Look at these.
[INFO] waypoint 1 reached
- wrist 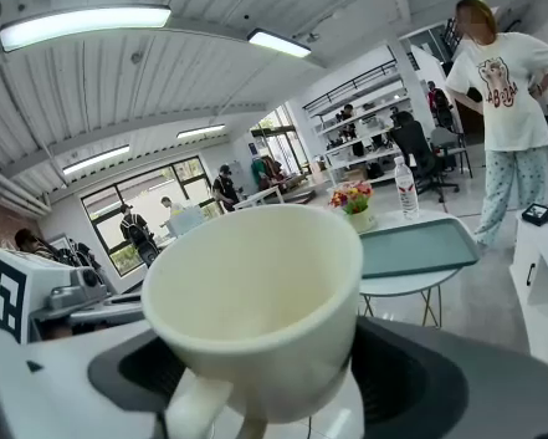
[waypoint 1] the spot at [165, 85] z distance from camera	2.17 meters
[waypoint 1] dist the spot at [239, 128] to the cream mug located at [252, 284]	5.68 meters
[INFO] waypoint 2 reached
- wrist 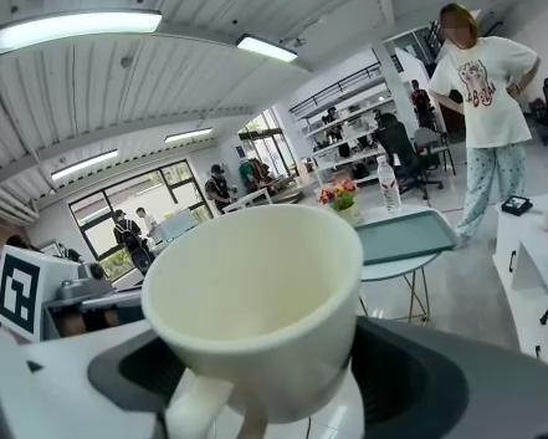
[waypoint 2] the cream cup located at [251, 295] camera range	0.10 meters
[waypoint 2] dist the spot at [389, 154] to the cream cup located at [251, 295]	2.70 meters
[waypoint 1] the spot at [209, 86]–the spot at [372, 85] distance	2.83 meters
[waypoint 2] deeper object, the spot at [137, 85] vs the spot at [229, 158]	the spot at [229, 158]
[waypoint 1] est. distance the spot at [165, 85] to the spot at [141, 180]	2.72 meters
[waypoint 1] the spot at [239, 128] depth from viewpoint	5.04 meters
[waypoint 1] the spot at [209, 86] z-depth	2.74 meters
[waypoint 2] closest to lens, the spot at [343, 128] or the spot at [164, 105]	the spot at [164, 105]
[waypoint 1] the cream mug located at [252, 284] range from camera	0.10 meters
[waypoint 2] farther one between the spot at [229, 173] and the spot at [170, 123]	the spot at [229, 173]
